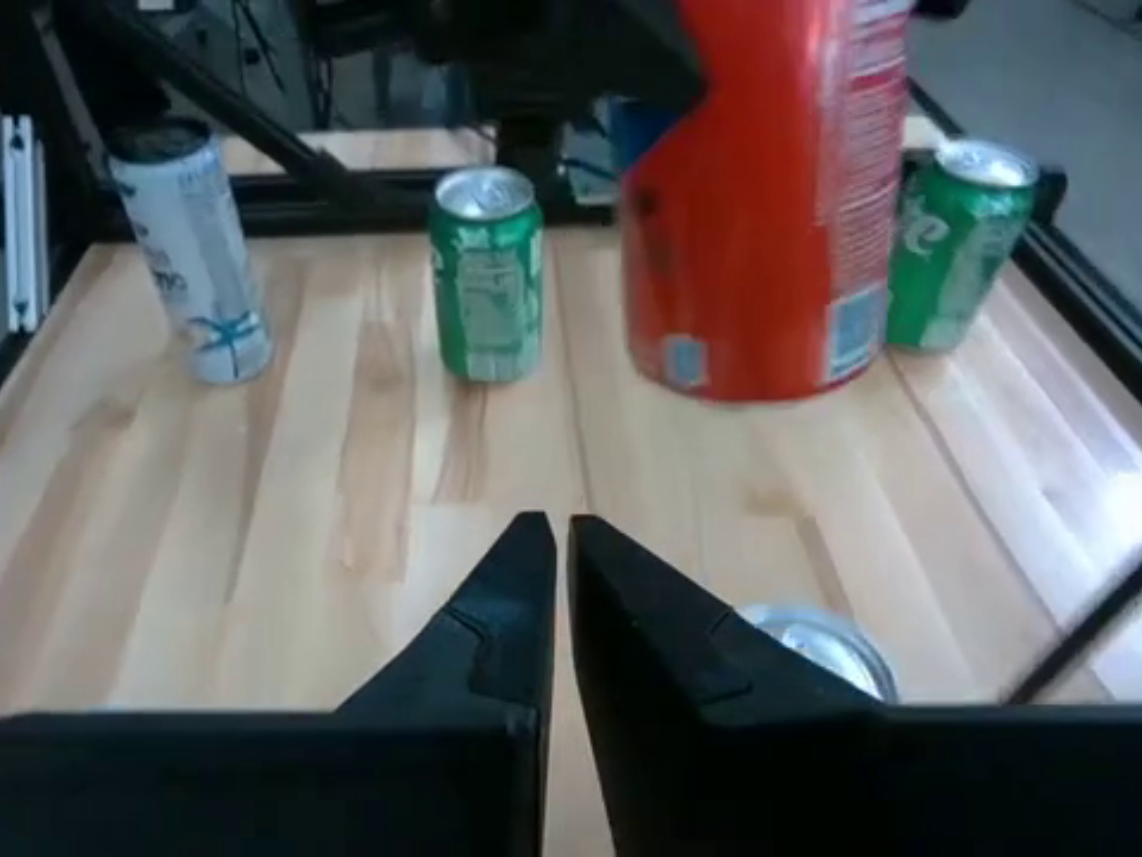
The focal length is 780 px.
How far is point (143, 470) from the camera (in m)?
0.454
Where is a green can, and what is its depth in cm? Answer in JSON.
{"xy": [488, 217], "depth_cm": 41.8}
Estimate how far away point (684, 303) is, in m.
0.178
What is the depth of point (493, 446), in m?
0.463
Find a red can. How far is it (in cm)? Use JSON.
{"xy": [762, 177], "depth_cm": 15.6}
